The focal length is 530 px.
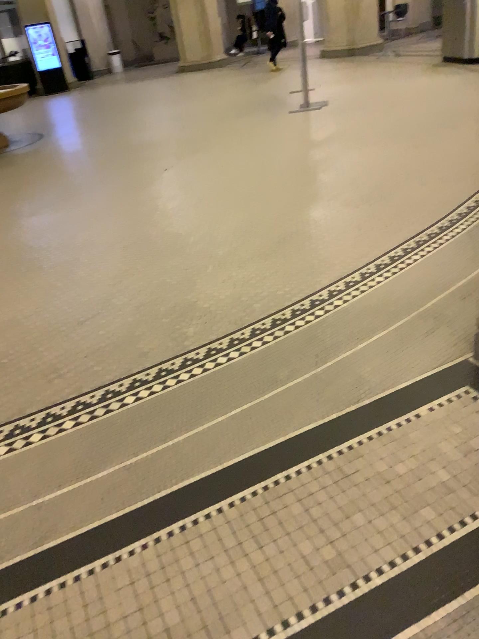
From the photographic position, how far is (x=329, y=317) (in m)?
2.49

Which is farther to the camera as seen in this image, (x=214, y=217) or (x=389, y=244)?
(x=214, y=217)

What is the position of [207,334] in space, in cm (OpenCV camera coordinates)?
(-15, 10, 252)

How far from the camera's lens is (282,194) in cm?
419

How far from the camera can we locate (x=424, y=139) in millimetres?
4949

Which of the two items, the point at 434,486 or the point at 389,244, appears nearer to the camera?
the point at 434,486

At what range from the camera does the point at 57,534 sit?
1.62 metres

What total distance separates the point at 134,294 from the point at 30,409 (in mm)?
986

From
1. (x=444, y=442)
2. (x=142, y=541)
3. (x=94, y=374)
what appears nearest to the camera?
(x=142, y=541)

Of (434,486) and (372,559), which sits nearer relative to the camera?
(372,559)

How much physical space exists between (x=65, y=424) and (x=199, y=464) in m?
0.63

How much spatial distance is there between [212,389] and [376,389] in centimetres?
65

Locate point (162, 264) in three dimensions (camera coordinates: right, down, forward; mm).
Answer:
(-479, -302, 3330)

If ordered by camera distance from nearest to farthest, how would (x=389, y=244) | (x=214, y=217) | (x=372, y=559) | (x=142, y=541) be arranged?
(x=372, y=559), (x=142, y=541), (x=389, y=244), (x=214, y=217)

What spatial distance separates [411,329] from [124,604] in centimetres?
155

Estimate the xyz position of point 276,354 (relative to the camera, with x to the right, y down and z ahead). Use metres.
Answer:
(0.17, 0.18, 2.30)

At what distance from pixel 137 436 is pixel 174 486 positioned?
0.32 m

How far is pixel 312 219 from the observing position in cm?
363

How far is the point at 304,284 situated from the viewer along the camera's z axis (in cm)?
282

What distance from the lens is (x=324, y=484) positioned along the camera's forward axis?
1644 mm

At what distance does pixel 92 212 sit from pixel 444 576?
3.96m

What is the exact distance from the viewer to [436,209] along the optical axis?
3.47m

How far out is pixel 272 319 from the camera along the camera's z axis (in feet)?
8.36
